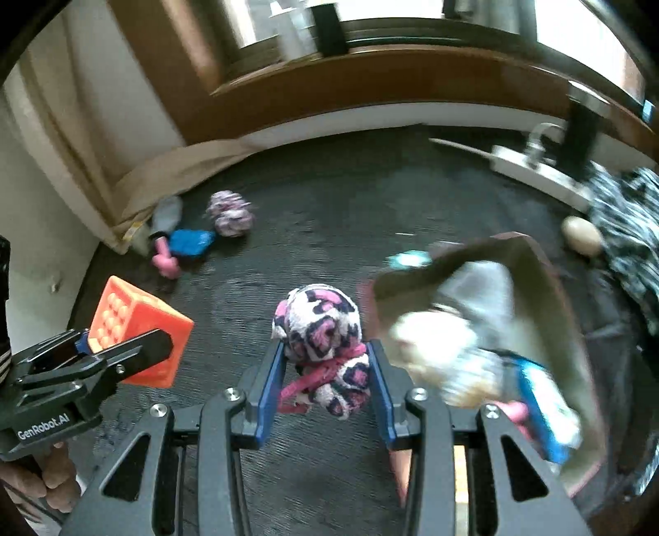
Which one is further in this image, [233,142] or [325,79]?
[233,142]

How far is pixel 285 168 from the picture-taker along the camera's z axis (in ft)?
1.36

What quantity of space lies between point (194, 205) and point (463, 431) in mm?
504

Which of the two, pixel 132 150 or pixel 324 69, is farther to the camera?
pixel 132 150

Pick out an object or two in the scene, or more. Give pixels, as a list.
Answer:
- brown wooden window ledge (412, 78)
- white power strip (540, 175)
- container (548, 297)

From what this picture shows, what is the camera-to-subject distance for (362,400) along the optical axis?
0.10m

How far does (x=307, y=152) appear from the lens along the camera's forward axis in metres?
0.43

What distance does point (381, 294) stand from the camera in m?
0.24

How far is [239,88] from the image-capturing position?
35.3cm

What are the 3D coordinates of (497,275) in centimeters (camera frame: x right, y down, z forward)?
(15.1, -0.5, 18.7)

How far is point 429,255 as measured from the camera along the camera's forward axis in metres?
0.20

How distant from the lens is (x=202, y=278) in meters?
0.33

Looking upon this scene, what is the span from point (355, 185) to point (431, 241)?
0.14 m

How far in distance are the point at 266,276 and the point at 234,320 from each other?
6.8cm

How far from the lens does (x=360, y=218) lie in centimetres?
31.8

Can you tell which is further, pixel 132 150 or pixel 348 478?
pixel 132 150

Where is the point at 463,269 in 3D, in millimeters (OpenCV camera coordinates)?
(129, -11, 212)

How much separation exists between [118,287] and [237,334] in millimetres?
192
